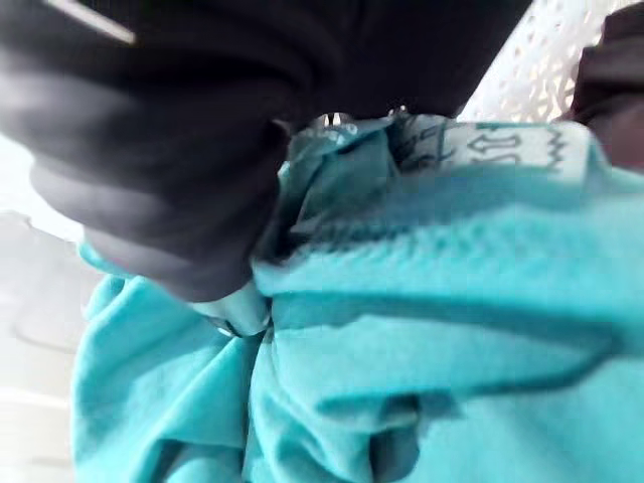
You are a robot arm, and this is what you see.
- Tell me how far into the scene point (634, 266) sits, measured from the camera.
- 6.1 centimetres
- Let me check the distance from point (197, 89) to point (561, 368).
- 8.4 centimetres
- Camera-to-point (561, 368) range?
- 6.3 centimetres
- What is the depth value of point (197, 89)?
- 4.8 centimetres
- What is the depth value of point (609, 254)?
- 6.3 centimetres
